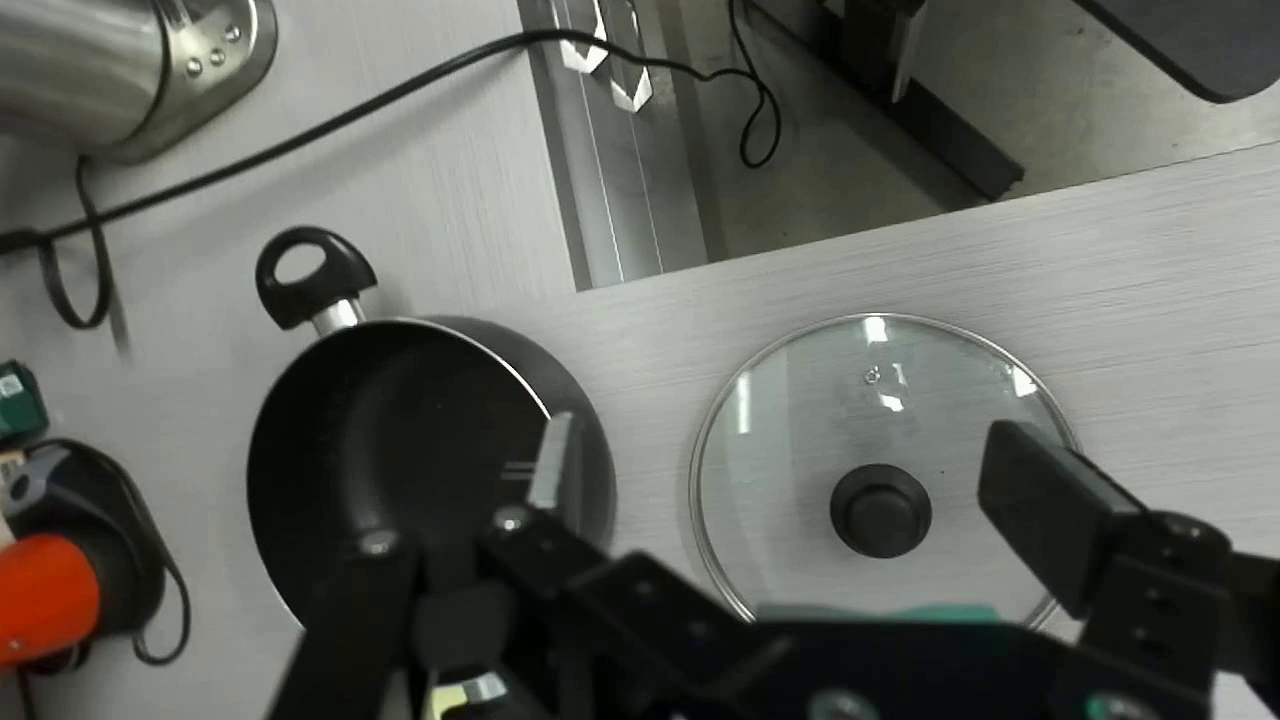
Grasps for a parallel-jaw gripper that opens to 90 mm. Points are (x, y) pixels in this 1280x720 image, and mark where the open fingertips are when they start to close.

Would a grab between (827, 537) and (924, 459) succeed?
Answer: Yes

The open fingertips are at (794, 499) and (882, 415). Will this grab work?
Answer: No

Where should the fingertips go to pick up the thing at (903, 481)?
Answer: [[814, 498], [949, 512]]

